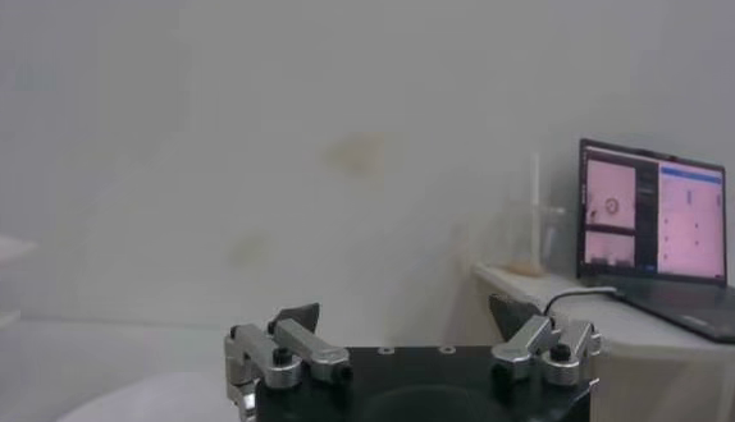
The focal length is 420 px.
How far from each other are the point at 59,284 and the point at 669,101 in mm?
1203

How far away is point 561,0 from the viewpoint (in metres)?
0.804

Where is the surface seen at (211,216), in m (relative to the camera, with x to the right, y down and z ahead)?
(-0.257, 0.010, 0.710)

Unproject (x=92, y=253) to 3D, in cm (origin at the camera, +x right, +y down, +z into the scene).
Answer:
(-43.2, 6.8, 68.0)

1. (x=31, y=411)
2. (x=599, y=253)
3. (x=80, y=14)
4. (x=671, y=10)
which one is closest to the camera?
(x=31, y=411)

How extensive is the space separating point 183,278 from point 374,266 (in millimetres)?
324

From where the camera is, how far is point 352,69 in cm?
73.5

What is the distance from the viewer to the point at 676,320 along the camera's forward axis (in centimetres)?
53.9

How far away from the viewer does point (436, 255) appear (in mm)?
797

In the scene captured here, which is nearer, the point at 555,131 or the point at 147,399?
the point at 147,399

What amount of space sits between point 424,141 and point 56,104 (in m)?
0.587

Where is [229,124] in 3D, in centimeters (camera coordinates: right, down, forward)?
(-22.5, -14.2, 70.3)

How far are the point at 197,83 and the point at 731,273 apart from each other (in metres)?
1.220

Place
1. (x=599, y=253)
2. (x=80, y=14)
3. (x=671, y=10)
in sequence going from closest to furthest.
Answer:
1. (x=80, y=14)
2. (x=599, y=253)
3. (x=671, y=10)

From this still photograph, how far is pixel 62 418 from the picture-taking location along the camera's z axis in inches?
16.20

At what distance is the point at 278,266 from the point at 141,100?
34.3cm

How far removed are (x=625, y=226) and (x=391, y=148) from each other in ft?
1.545

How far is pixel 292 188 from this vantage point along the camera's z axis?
28.84 inches

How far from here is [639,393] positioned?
915 millimetres

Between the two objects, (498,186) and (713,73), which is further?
(713,73)

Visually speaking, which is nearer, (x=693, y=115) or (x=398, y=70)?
(x=398, y=70)

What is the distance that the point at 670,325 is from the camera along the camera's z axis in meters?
0.538

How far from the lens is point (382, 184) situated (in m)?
0.763
